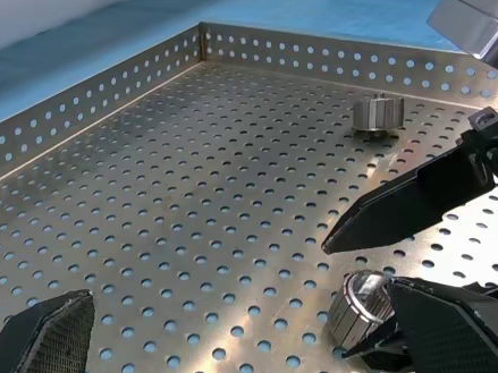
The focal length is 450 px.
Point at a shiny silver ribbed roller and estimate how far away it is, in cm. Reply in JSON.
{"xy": [361, 307], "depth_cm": 19.3}
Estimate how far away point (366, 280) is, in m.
0.205
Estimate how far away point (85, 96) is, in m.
0.387
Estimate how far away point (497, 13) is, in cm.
11.5
